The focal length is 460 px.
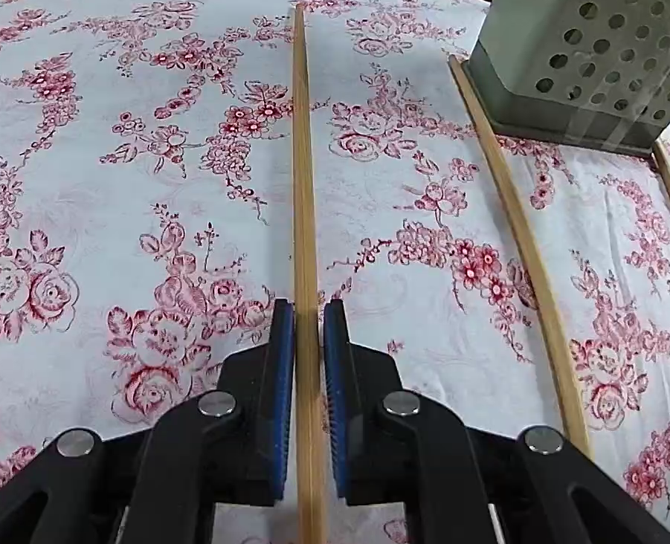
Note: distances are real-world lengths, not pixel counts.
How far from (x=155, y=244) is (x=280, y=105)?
0.267 feet

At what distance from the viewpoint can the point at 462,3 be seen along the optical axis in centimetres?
26.7

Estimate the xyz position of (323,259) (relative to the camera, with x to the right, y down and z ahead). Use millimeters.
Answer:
(-4, -4, 145)

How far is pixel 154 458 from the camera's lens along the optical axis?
64mm

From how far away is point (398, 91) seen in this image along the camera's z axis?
0.199 meters

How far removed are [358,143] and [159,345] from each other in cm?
10.8

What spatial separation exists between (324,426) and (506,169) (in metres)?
0.129

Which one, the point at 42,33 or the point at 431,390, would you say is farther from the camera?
the point at 42,33

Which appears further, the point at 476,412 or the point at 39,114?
the point at 39,114

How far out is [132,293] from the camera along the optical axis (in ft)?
0.412

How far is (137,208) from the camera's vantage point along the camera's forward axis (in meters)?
0.140

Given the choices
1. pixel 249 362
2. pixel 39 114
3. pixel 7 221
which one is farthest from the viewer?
pixel 39 114

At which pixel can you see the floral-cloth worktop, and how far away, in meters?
(13,201), 0.130 meters

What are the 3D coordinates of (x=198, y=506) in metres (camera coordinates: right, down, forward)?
(-0.018, 0.034, 0.057)

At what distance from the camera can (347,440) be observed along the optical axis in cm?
7.5

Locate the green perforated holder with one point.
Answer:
(622, 15)

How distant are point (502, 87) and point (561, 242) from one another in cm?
7.5

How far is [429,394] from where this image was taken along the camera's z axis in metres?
0.129

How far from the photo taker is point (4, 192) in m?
0.130
